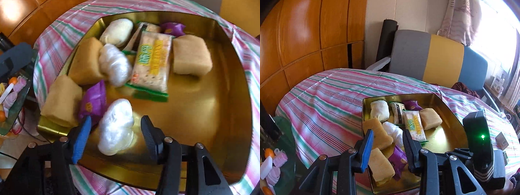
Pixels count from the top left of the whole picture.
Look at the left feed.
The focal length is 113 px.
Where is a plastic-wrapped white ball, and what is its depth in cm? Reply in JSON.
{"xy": [114, 67], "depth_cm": 15.9}
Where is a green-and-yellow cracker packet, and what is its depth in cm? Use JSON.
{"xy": [152, 62], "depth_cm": 14.6}
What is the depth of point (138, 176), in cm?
9.3
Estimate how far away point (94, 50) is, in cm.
16.9
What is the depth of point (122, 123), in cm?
11.7
